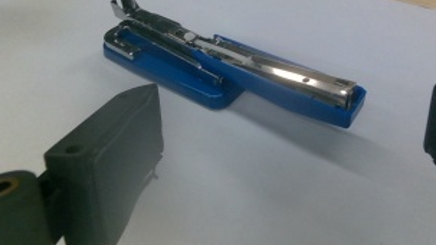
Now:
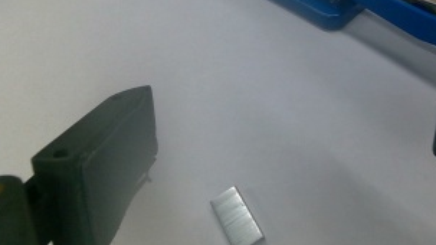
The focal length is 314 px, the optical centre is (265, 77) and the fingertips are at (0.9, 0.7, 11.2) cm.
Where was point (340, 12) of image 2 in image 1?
[223, 92]
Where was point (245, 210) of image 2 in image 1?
out of view
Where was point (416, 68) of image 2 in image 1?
[292, 136]
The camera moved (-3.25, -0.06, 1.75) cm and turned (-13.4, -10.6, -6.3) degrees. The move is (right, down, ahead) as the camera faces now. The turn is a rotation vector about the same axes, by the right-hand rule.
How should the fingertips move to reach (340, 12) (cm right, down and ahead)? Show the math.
Same point in image 1: (223, 92)
Lens distortion: small
Corrected for the turn = (223, 92) rotated by (13.4, 10.6, 6.3) degrees = (284, 16)
Shift in x = 284 − 340 = -56 px
Pixels from centre = 284 − 265 = 19 px
Depth = (focal length × move right − pixels from centre × move ahead) ÷ shift = (314 × (-3.25) − 19 × 1.75) ÷ (-56) = (-1020.5 − 33.25) ÷ (-56) = -1053.75 ÷ (-56) = 18.8 cm
Right of the camera = (x − centre x) × depth ÷ focal length = (340 − 265) × 18.8 ÷ 314 = 4.5 cm
Down from the camera = (y − centre y) × depth ÷ focal length = (12 − 77) × 18.8 ÷ 314 = -3.9 cm
From the fingertips = (right, down, depth) − fingertips = (4.5, -3.9, 18.8) − (0.9, 0.7, 11.2) = (3.6, -4.6, 7.6) cm
Would the fingertips close on that exact spot? no
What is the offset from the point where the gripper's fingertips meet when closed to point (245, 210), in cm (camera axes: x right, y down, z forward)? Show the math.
Same point in image 1: out of view, so can't triangulate
Depth ≈ 13.4 cm
Right of the camera = (x − centre x) × depth ÷ focal length = (245 − 265) × 13.4 ÷ 314 = -0.9 cm
Down from the camera = (y − centre y) × depth ÷ focal length = (210 − 77) × 13.4 ÷ 314 = 5.7 cm
From the fingertips = (right, down, depth) − fingertips = (-0.9, 5.7, 13.4) − (0.9, 0.7, 11.2) = (-1.8, 5.0, 2.2) cm
Would the fingertips close on that exact spot? no
